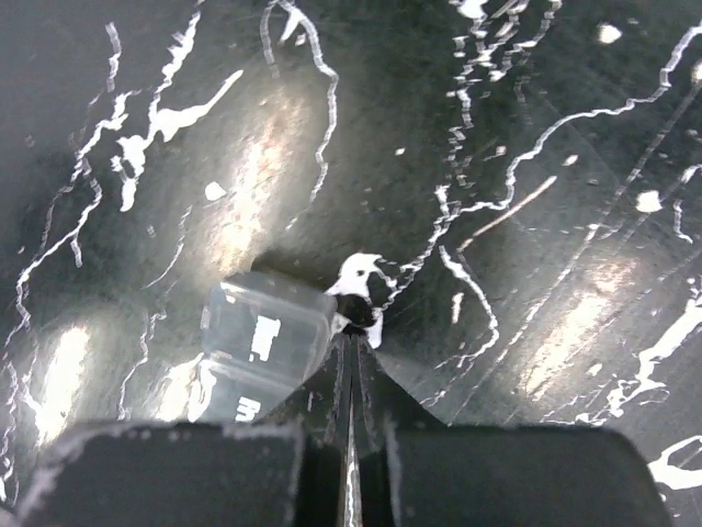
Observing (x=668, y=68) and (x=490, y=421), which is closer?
(x=668, y=68)

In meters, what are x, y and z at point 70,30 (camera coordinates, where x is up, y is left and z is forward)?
(0.076, 0.091, 0.135)

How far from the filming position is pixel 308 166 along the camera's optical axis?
13.8 cm

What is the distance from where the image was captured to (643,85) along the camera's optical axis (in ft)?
0.383

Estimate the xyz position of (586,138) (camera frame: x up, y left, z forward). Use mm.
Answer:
(37, -67, 123)

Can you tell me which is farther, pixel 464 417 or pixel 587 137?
pixel 464 417

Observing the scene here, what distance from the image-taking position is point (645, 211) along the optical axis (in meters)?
0.127

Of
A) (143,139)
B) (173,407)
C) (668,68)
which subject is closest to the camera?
(668,68)

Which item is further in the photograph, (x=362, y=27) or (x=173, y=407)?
(x=173, y=407)

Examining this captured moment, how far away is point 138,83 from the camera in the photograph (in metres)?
0.137

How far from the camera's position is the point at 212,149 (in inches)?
5.53

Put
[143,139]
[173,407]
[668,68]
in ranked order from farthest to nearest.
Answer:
[173,407]
[143,139]
[668,68]

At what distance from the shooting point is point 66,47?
0.450 feet

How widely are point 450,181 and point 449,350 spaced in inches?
2.30

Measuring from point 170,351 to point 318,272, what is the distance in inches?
2.79

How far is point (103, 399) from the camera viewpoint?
0.182 metres

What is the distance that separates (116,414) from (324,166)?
0.462 ft

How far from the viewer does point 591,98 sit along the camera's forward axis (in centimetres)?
12.0

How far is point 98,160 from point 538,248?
151 millimetres

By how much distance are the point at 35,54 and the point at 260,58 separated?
3.03 inches

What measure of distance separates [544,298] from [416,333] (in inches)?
1.72

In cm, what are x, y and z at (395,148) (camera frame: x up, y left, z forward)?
(3.7, -1.2, 13.2)

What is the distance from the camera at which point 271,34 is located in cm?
12.7
